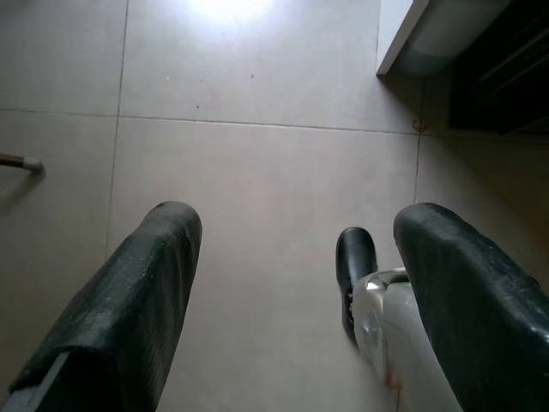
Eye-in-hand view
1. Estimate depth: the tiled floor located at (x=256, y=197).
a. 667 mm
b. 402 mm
a
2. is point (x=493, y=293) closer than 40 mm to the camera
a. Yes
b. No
b
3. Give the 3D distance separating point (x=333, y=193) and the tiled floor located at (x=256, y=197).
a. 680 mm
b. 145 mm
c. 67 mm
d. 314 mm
b
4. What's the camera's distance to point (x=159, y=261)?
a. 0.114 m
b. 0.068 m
b
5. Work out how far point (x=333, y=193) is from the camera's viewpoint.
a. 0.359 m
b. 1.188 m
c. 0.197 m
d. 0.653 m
d
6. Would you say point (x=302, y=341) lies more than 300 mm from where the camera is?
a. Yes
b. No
a
